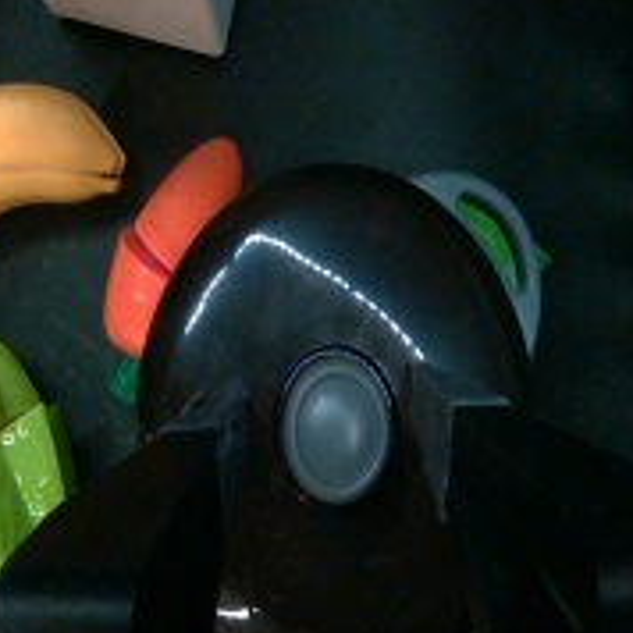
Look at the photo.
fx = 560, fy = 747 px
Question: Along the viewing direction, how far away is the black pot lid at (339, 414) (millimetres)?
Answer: 138 mm from the camera.

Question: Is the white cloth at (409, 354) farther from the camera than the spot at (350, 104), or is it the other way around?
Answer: I can't find the white cloth in this picture.

